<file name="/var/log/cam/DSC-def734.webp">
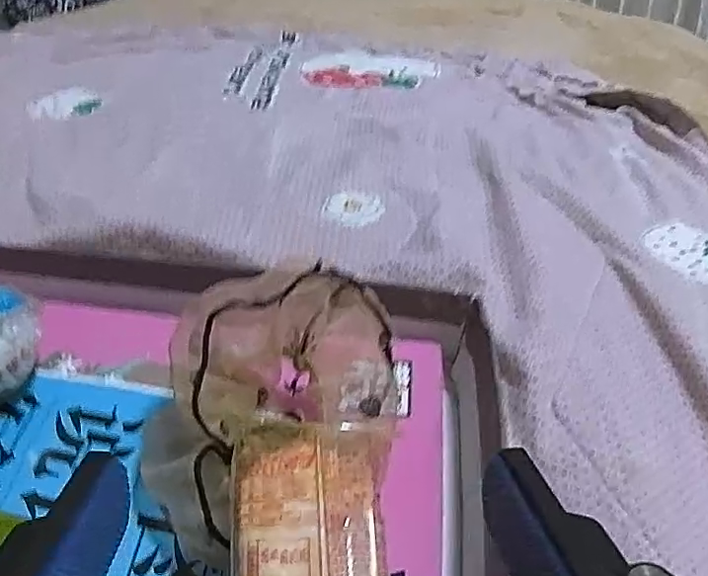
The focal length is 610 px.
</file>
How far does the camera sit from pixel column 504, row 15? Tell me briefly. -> Somewhere near 39.0 inches.
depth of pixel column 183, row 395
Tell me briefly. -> The depth is 8.1 inches.
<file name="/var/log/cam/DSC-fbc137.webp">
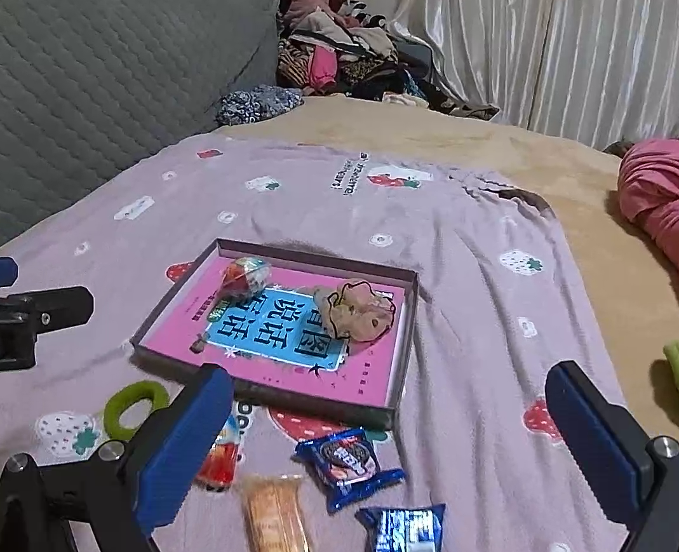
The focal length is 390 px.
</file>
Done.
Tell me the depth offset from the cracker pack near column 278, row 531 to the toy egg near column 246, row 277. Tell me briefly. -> Around 9.6 inches deeper.
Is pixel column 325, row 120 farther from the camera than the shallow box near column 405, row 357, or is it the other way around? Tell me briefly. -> Pixel column 325, row 120, by depth.
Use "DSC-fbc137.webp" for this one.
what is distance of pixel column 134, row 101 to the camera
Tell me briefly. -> 35.5 inches or so.
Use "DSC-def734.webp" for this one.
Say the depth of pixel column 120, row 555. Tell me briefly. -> Somewhere near 7.5 inches.
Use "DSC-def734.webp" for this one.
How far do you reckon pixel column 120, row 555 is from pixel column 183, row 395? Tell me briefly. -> Around 2.5 inches.
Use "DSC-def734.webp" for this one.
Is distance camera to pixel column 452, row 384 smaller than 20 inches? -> Yes.
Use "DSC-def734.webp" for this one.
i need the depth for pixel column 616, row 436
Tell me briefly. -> Looks like 9.6 inches.
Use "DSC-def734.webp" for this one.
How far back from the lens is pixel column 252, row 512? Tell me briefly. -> The depth is 6.0 inches.
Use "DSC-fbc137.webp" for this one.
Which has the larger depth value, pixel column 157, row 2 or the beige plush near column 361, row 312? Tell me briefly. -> Pixel column 157, row 2 is further.
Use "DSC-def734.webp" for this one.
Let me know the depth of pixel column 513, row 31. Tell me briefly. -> Roughly 35.2 inches.
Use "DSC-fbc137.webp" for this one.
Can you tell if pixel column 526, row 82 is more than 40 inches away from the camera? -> Yes.
